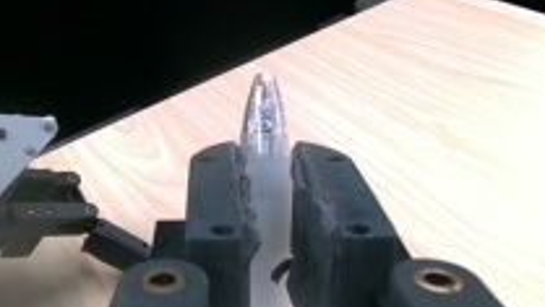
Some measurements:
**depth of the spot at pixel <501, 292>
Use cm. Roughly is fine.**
I'd say 29 centimetres.

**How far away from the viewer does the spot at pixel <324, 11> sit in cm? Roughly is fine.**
Its depth is about 105 centimetres.

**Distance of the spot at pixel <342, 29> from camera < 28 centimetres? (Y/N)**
N.

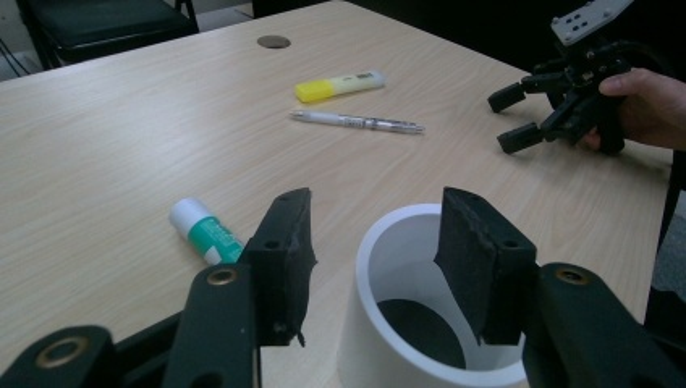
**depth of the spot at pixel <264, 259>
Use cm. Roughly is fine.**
I'd say 7 centimetres.

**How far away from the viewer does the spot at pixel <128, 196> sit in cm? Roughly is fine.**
Its depth is about 28 centimetres.

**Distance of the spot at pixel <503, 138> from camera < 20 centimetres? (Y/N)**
N.

